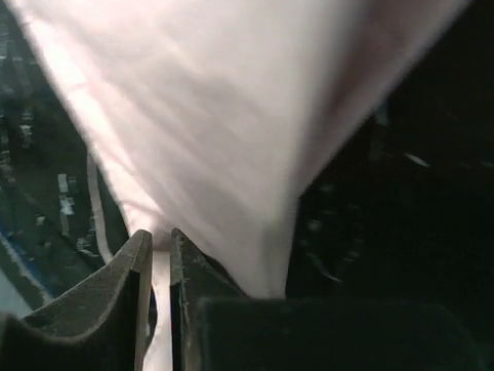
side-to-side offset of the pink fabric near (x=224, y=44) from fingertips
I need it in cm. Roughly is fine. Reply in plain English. Best guess: 2 cm to the right.
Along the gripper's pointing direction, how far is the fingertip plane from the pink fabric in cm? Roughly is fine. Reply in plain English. 3 cm along the approach axis.
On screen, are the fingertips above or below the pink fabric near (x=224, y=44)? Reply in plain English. The fingertips appear below the pink fabric near (x=224, y=44) in the photo.
